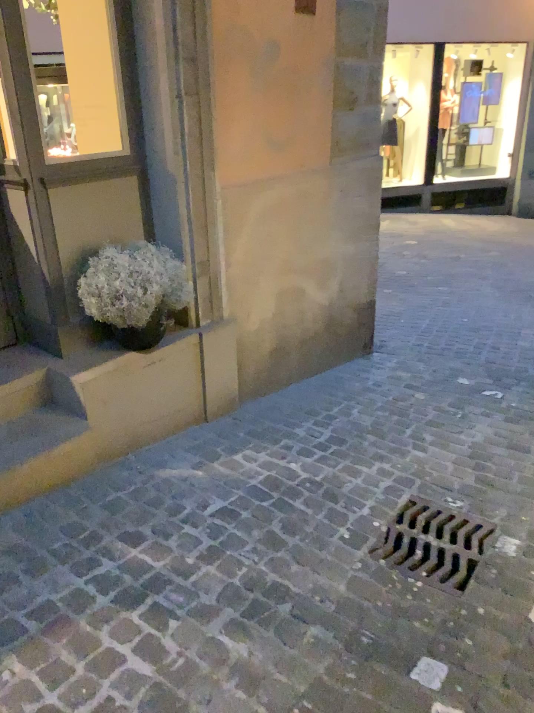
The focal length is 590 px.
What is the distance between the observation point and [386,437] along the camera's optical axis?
9.99 feet

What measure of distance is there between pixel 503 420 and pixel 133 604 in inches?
91.1

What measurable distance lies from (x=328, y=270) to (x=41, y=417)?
76.5 inches

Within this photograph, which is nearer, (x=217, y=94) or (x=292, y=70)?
(x=217, y=94)

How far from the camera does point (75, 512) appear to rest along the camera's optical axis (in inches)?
87.9

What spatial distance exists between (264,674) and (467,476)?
1464 mm

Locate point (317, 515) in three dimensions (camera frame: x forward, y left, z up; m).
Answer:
(2.37, -0.21, -0.67)

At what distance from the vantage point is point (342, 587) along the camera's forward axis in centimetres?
200

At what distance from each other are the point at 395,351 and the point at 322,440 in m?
1.64

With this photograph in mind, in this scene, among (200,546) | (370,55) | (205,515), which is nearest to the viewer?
(200,546)

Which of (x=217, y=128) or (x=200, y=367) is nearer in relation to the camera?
(x=217, y=128)

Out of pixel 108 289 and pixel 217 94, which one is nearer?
pixel 108 289

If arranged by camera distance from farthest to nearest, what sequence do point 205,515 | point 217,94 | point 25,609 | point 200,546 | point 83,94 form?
point 83,94, point 217,94, point 205,515, point 200,546, point 25,609

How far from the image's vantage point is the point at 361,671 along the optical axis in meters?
1.67

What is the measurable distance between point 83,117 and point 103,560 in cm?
205

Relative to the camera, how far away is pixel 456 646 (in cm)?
178

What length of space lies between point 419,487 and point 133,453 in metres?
1.30

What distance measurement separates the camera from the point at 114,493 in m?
2.37

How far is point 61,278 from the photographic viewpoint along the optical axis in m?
2.51

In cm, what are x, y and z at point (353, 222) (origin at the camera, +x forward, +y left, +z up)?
(374, -55, 80)

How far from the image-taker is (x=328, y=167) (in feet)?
11.1

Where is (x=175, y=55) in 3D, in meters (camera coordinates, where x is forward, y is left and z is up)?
(2.45, 0.38, 1.22)

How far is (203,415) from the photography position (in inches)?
119
